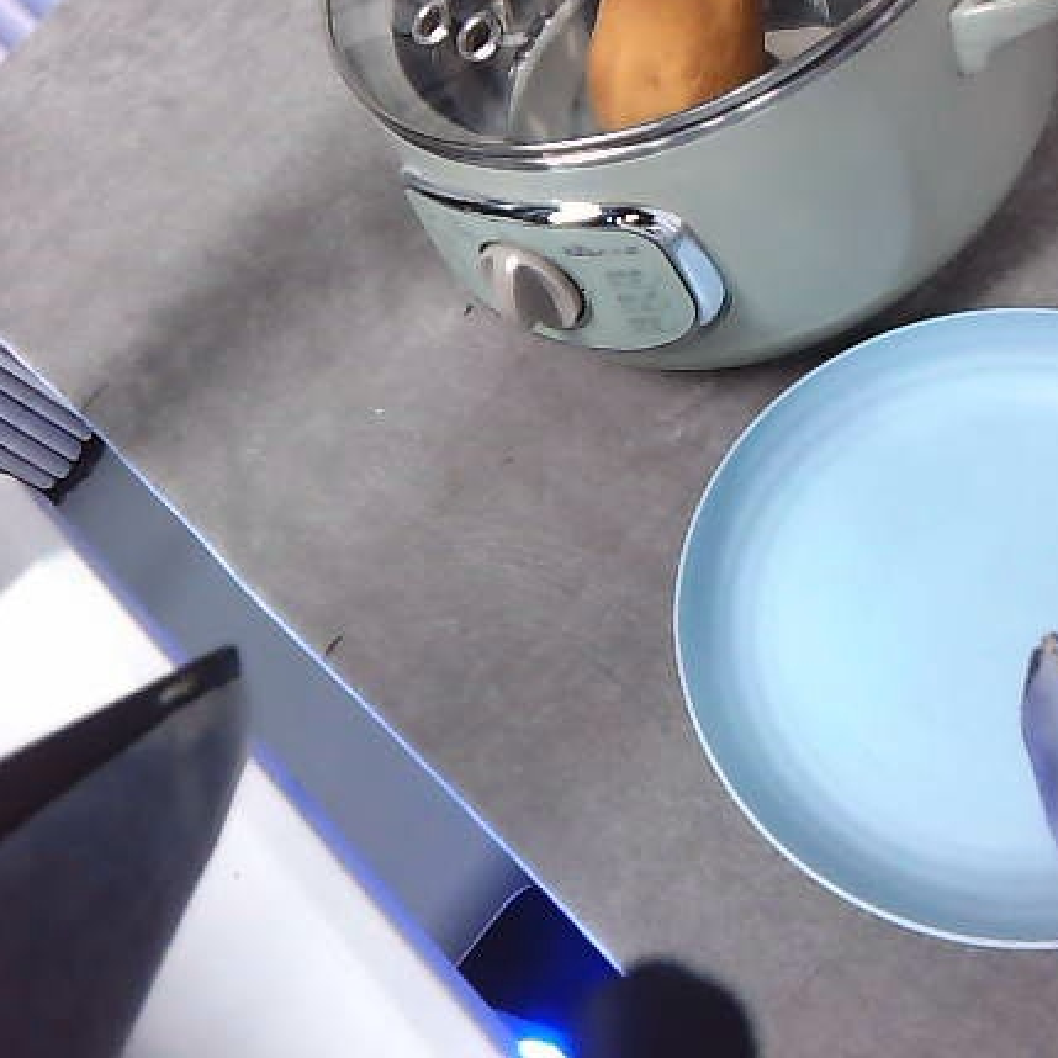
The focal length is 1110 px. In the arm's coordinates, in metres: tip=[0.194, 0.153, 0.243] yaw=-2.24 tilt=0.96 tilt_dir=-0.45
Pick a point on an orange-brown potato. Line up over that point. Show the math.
Orange-brown potato: pixel (676, 23)
Spot straight below the gripper: (877, 961)
Offset right in the picture ≈ -0.023 m
Offset up in the picture ≈ 0.277 m
Picture right, in the arm's axes = (cos(yaw), sin(yaw)) = (cos(-2.24), sin(-2.24)) = (-0.620, -0.784)
Picture up, in the arm's axes = (-sin(yaw), cos(yaw)) = (0.784, -0.620)
Move = offset right × picture right + offset up × picture up = -0.023 × (-0.620, -0.784) + 0.277 × (0.784, -0.620) = (0.231, -0.154) m
Goal = tip + move = (0.194, 0.153) + (0.231, -0.154) = (0.425, -0.001) m
Distance to move = √(0.231² + (-0.154)²) = 0.278 m
Lined up before moving (within 0.02 m)? 0.278 ≥ 0.02, so no
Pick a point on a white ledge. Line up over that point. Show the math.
White ledge: pixel (131, 617)
Spot straight below the gripper: (877, 961)
Offset right in the picture ≈ -0.308 m
Offset up in the picture ≈ 0.151 m
Picture right, in the arm's axes = (cos(yaw), sin(yaw)) = (cos(-2.24), sin(-2.24)) = (-0.620, -0.784)
Picture up, in the arm's axes = (-sin(yaw), cos(yaw)) = (0.784, -0.620)
Move = offset right × picture right + offset up × picture up = -0.308 × (-0.620, -0.784) + 0.151 × (0.784, -0.620) = (0.309, 0.148) m
Goal = tip + move = (0.194, 0.153) + (0.309, 0.148) = (0.503, 0.301) m
Distance to move = √(0.309² + 0.148²) = 0.343 m
Lined up before moving (within 0.02 m)? 0.343 ≥ 0.02, so no
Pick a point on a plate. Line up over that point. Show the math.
Plate: pixel (1017, 516)
Spot straight below the gripper: (877, 961)
Offset right in the picture ≈ 0.061 m
Offset up in the picture ≈ 0.128 m
Picture right, in the arm's axes = (cos(yaw), sin(yaw)) = (cos(-2.24), sin(-2.24)) = (-0.620, -0.784)
Picture up, in the arm's axes = (-sin(yaw), cos(yaw)) = (0.784, -0.620)
Move = offset right × picture right + offset up × picture up = 0.061 × (-0.620, -0.784) + 0.128 × (0.784, -0.620) = (0.063, -0.127) m
Goal = tip + move = (0.194, 0.153) + (0.063, -0.127) = (0.257, 0.026) m
Distance to move = √(0.063² + (-0.127)²) = 0.142 m
Lined up before moving (within 0.02 m)? 0.142 ≥ 0.02, so no
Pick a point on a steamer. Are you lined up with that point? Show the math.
Steamer: pixel (869, 171)
Spot straight below the gripper: (877, 961)
Offset right in the picture ≈ 0.032 m
Offset up in the picture ≈ 0.205 m
Picture right, in the arm's axes = (cos(yaw), sin(yaw)) = (cos(-2.24), sin(-2.24)) = (-0.620, -0.784)
Picture up, in the arm's axes = (-sin(yaw), cos(yaw)) = (0.784, -0.620)
Move = offset right × picture right + offset up × picture up = 0.032 × (-0.620, -0.784) + 0.205 × (0.784, -0.620) = (0.141, -0.152) m
Goal = tip + move = (0.194, 0.153) + (0.141, -0.152) = (0.335, 0.001) m
Distance to move = √(0.141² + (-0.152)²) = 0.207 m
Lined up (within 0.02 m)? 0.207 ≥ 0.02, so no
